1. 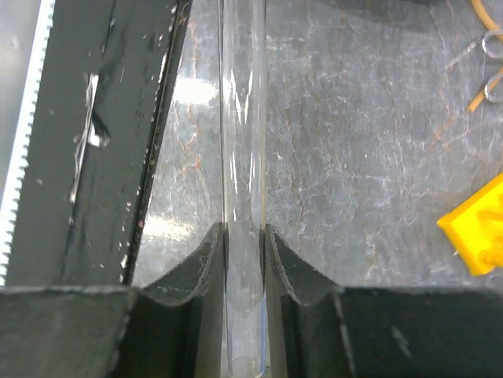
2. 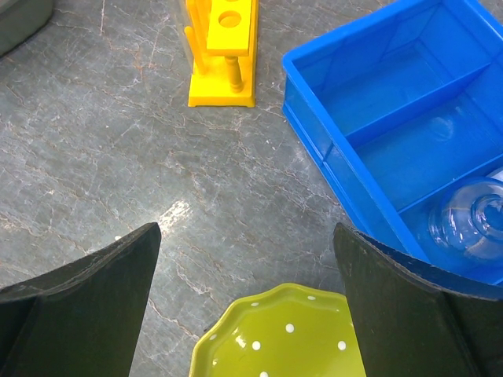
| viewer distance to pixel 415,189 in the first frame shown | 34.6 cm |
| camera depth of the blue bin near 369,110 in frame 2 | 35.4 cm |
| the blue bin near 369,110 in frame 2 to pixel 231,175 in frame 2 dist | 17.7 cm |
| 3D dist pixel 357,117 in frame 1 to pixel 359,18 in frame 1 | 10.9 cm |
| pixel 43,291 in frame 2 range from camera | 7.2 cm |
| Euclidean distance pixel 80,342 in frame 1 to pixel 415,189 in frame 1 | 37.6 cm |
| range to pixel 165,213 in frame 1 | 32.0 cm |
